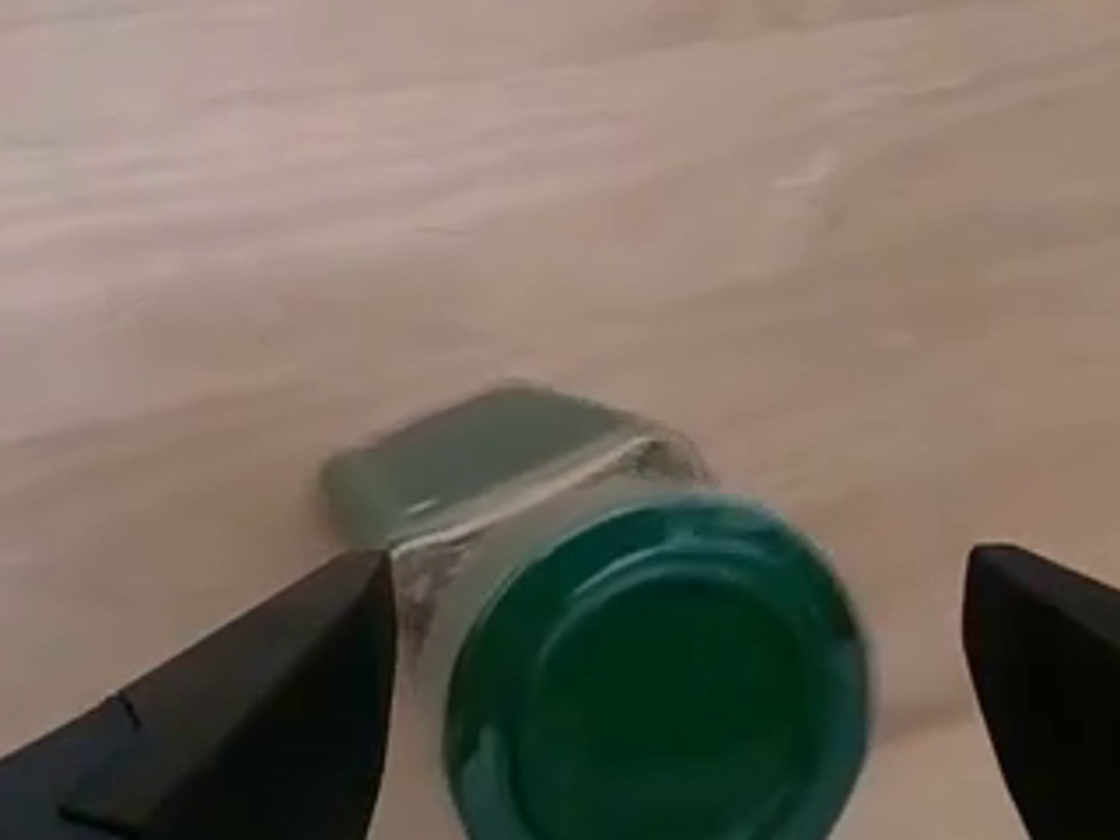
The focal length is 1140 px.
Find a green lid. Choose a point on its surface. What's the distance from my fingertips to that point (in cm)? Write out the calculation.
Where the fingertips would meet: at (667, 605), depth: about 11.0 cm
Green lid: at (659, 708), depth: about 10.6 cm
Ahead = object depth - fingertip depth = 10.6 - 11.0 = -0.4 cm
Right of the fingertips: about -0.1 cm
Down from the fingertips: about 0.9 cm
Straight-line distance = sqrt(ahead^2 + right^2 + down^2) = sqrt((-0.4)^2 + (-0.1)^2 + 0.9^2) = 1.0 cm
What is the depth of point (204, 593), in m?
0.198
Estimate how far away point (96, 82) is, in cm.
18.5
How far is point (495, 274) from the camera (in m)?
0.207
